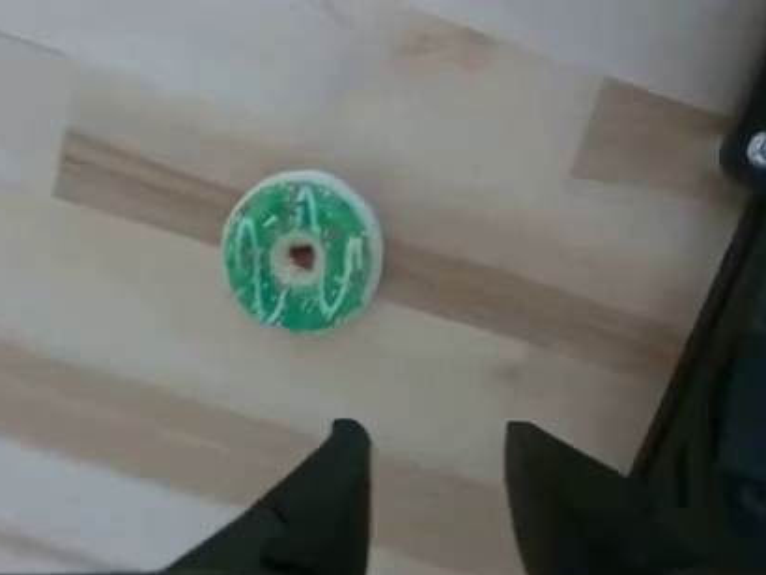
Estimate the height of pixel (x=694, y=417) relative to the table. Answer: approx. 1.7cm
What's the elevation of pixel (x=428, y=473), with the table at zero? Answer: approx. 0.0cm
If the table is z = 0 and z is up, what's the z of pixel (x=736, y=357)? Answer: approx. 2.1cm
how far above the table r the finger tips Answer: approx. 9.2cm
